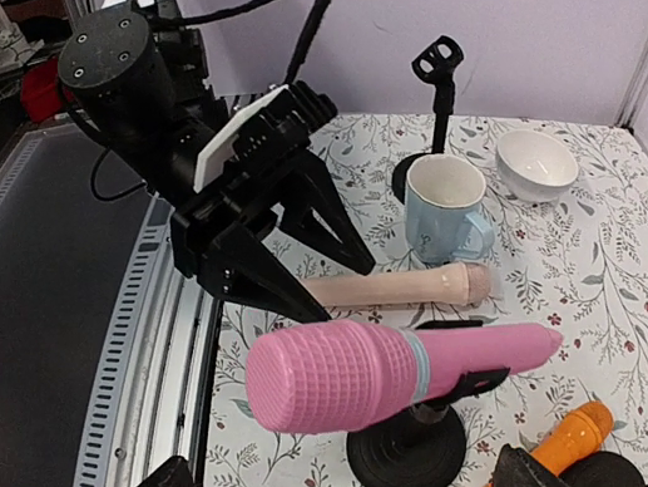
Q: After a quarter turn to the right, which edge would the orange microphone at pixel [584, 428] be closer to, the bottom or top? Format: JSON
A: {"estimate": "bottom"}
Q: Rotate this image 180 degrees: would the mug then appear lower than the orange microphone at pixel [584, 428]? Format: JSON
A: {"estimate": "yes"}
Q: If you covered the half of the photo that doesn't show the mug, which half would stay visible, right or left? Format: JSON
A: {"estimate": "right"}
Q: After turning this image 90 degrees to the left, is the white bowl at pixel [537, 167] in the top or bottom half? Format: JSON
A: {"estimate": "top"}
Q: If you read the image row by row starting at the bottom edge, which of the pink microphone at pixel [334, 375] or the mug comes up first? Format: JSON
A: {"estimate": "the pink microphone"}
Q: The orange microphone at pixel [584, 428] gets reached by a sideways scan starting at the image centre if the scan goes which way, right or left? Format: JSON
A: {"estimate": "right"}
